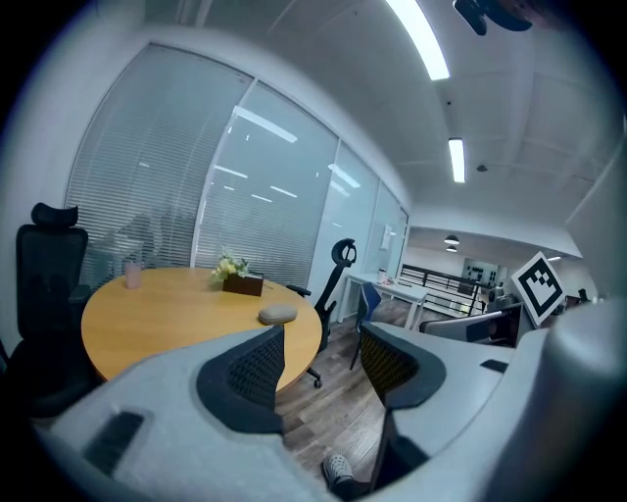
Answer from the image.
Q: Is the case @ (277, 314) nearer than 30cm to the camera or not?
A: no
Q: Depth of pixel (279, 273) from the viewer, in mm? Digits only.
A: 1336
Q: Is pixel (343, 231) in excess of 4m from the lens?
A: no
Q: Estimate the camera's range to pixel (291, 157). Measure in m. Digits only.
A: 1.182
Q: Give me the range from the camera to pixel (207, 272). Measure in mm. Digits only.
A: 838
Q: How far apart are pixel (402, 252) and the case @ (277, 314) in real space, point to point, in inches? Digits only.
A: 151.9
